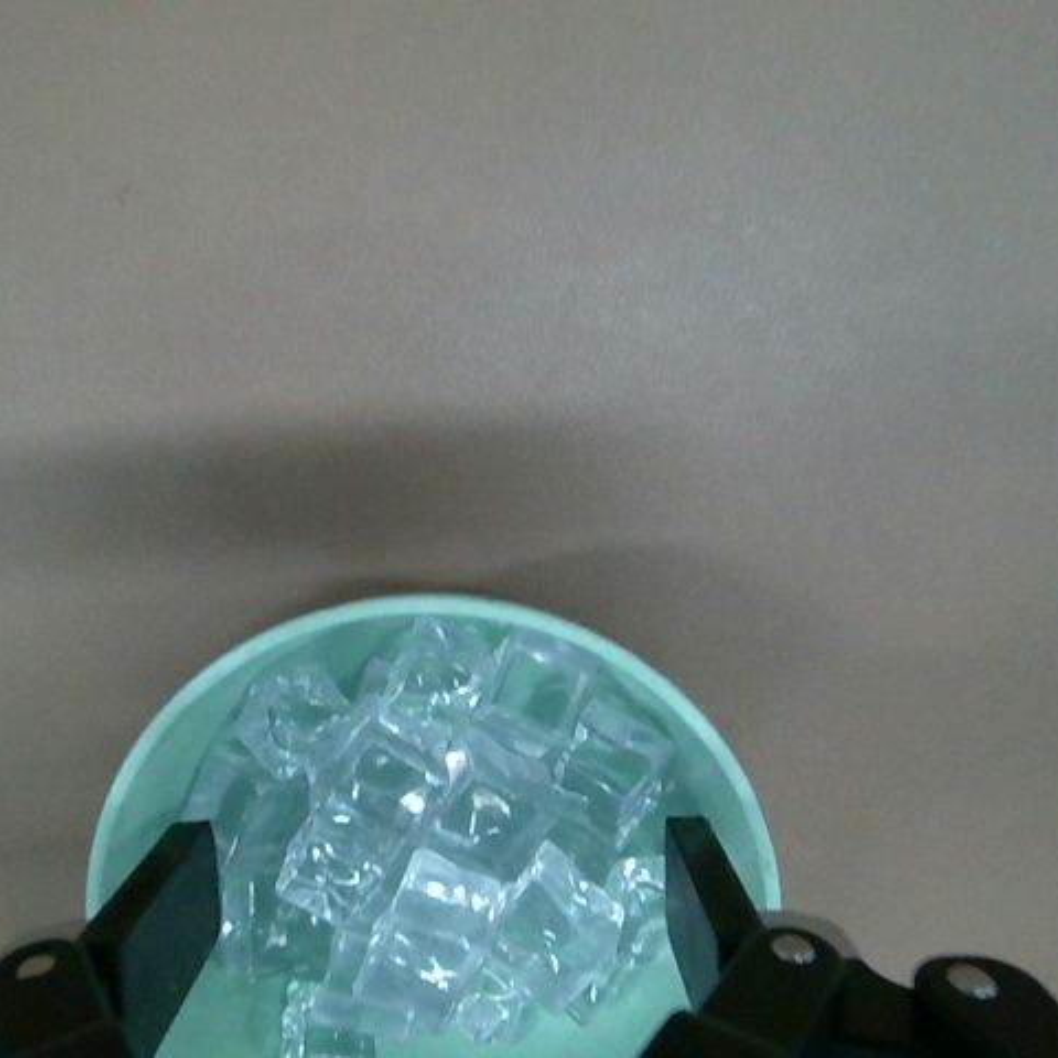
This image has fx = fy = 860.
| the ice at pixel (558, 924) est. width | 1 inch. |
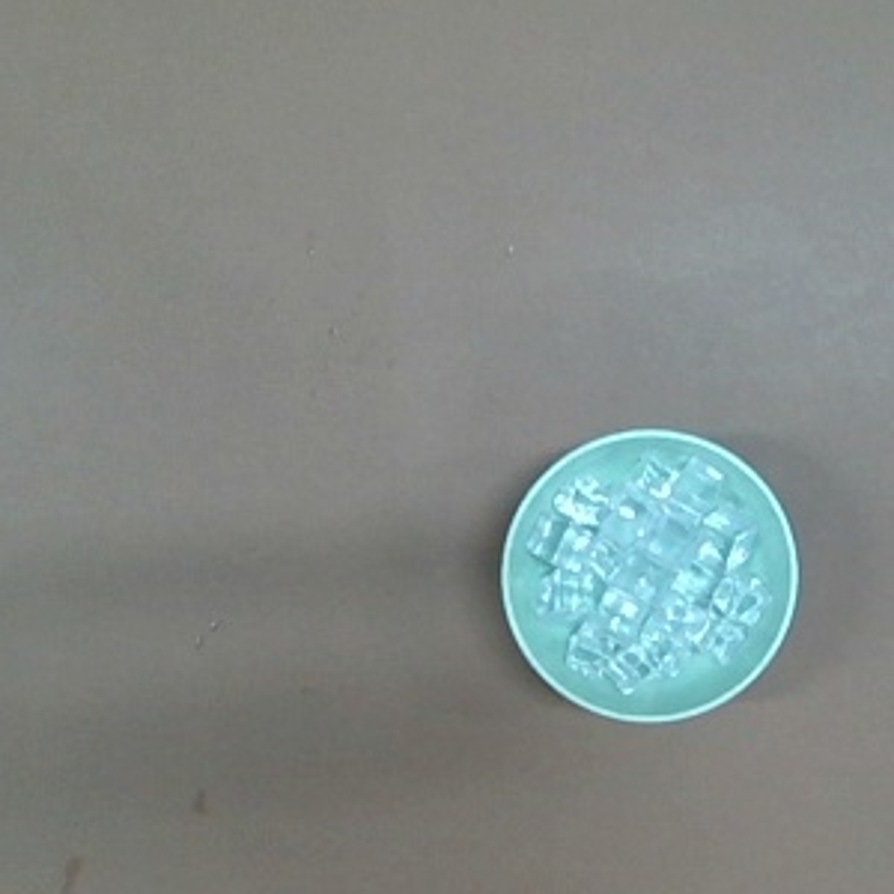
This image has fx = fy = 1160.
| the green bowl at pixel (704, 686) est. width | 5 inches. |
